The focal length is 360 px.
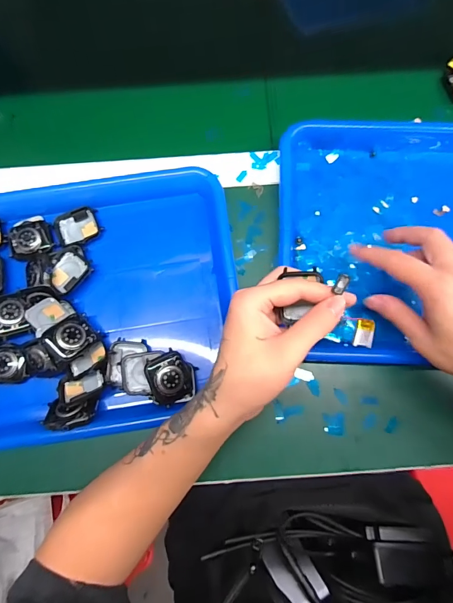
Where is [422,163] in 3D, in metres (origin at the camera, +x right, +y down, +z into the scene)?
(0.214, -0.152, 0.394)

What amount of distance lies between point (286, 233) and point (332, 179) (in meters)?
0.090

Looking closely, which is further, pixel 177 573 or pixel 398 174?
pixel 177 573

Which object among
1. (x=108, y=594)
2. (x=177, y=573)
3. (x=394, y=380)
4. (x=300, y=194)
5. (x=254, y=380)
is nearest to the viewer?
(x=254, y=380)

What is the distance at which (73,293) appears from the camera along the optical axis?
361 mm

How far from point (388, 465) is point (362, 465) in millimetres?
23

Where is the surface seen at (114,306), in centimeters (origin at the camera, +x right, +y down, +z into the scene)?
(-11.5, 0.5, 36.9)

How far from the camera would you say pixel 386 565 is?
13.73 inches

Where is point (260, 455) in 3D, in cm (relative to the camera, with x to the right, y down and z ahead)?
(3.2, 14.7, 34.3)

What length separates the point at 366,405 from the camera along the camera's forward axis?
1.140 ft

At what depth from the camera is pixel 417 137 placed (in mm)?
394

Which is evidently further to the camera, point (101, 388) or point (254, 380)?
point (101, 388)

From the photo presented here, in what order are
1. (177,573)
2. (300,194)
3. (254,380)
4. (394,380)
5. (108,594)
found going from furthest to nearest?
(177,573) > (300,194) > (394,380) > (108,594) > (254,380)

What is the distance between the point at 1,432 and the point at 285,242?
350mm

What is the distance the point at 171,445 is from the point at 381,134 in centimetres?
37.6

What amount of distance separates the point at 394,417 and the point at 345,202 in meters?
0.223

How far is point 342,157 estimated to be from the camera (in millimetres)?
391

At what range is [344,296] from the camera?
258 millimetres

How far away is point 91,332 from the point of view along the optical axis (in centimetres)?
34.3

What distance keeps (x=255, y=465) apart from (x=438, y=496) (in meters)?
0.526

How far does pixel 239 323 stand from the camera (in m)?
0.261

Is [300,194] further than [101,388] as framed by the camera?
Yes

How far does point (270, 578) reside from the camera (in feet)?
1.205
